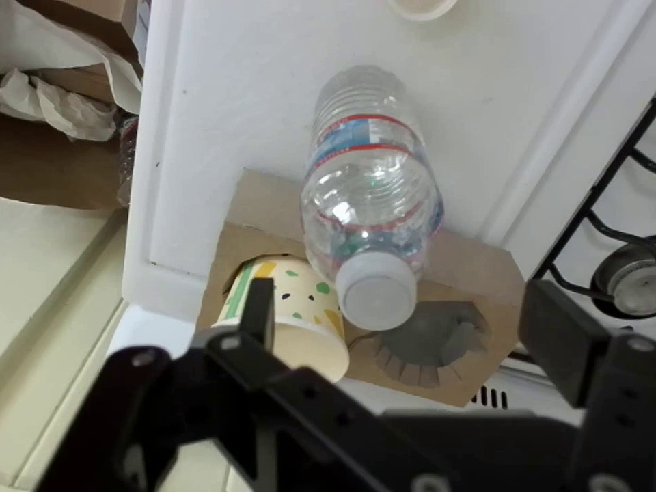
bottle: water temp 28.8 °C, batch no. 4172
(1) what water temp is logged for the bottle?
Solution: 28.8 °C
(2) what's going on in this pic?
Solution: A black gripper is over a cardboard piece with cutouts, with a patterned paper cup in one of them, a capped plastic bottle in the middle and part of a gas stove on the right.
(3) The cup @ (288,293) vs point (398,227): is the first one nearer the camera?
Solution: no
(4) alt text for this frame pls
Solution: A clear plastic bottle with a white cap above a cardboard holder, seen from a gripper camera next to a stove.
